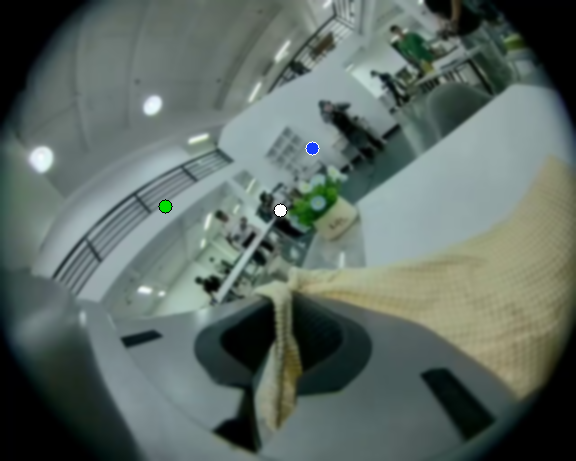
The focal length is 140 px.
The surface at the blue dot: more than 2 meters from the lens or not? Yes.
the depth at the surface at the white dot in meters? 2.72 meters.
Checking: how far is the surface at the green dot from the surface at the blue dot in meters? 3.80 meters.
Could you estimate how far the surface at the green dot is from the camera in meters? 2.46 meters.
